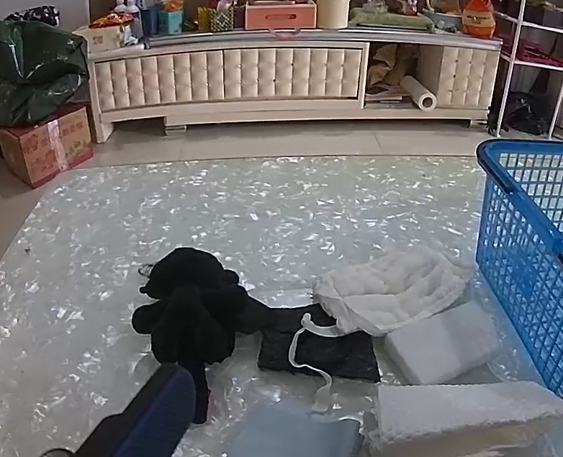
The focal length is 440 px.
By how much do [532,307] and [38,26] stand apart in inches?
70.15

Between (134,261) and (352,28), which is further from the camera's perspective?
(352,28)

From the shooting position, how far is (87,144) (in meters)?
1.621

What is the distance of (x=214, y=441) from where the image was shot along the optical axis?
0.300 metres

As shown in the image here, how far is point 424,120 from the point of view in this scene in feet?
6.095

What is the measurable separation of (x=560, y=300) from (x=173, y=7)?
167.6 centimetres

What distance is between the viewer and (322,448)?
0.942 feet

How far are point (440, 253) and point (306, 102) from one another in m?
1.369

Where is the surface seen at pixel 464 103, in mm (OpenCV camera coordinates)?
(781, -557, 1768)

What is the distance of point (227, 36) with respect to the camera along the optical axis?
5.030 ft

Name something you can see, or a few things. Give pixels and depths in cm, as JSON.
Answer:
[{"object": "crumpled black fuzzy garment", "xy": [191, 308], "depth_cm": 34.6}, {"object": "folded white towel", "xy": [460, 446], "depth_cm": 23.3}, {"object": "smaller folded white cloth", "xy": [443, 342], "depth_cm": 34.8}, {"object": "bunched white quilted cloth", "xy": [392, 286], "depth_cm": 40.3}, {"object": "folded light blue cloth", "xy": [290, 453], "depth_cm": 28.5}, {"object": "dark flat pouch", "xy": [320, 354], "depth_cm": 34.9}]

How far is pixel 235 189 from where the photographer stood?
58.4 centimetres

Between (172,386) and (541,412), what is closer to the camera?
(172,386)

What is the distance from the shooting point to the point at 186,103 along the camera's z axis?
1.698 m

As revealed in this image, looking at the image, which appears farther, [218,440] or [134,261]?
[134,261]

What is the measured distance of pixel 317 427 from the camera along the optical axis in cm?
30.2

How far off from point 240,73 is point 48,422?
1522mm

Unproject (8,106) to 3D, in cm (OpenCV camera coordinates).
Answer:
(-108.4, -46.1, 143.5)
